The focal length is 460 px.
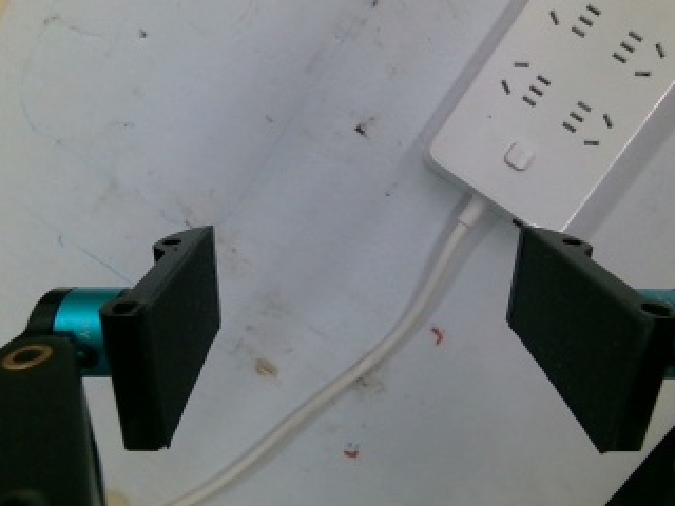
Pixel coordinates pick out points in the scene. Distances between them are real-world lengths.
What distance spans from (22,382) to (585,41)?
27.8 cm

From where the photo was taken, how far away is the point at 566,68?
0.790 ft

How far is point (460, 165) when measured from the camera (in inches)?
9.80

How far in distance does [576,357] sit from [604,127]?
19.8 cm

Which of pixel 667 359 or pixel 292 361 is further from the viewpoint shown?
pixel 292 361

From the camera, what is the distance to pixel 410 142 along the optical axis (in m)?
0.279

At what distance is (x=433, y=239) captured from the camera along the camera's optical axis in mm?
282

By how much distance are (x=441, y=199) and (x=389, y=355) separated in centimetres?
10.2

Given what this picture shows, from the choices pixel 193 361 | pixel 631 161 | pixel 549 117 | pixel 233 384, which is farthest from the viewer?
pixel 233 384

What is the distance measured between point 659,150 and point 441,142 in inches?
5.08

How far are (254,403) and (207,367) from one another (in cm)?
3.9

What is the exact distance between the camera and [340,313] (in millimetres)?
291

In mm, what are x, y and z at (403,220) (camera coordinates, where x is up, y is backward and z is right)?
(20, -283, 40)

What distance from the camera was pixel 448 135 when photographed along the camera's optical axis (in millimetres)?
249

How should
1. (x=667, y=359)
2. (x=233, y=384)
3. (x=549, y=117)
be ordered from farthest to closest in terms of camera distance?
(x=233, y=384) → (x=549, y=117) → (x=667, y=359)

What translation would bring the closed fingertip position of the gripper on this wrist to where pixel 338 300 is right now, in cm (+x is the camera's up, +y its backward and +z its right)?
(-2.8, -17.8, -0.6)

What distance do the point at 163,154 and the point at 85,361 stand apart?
0.792 ft

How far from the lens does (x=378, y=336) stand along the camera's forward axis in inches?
11.40

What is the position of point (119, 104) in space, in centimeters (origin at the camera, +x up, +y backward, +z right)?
(9.8, -29.6, -14.4)

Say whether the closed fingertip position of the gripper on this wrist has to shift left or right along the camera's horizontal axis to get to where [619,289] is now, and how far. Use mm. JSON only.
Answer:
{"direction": "right", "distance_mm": 43}

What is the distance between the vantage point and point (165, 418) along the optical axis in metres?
0.080

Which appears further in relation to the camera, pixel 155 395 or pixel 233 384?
pixel 233 384

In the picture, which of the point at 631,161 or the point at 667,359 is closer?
the point at 667,359

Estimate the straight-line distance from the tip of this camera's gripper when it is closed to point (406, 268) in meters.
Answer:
0.177

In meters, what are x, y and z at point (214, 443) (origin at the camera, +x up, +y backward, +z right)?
(-0.129, -0.306, -0.084)

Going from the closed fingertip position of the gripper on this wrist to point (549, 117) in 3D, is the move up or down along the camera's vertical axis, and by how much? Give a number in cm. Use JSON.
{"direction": "up", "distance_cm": 7.4}

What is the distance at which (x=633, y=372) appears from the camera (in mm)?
74
